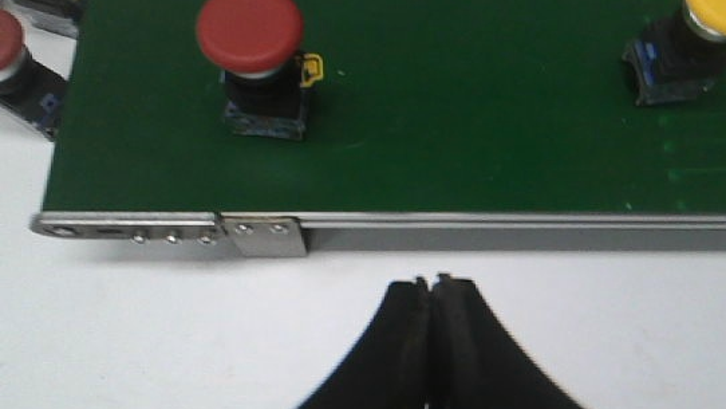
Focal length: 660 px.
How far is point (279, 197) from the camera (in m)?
0.295
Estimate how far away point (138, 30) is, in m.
0.318
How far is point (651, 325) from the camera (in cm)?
36.0
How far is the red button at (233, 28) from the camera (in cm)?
24.3
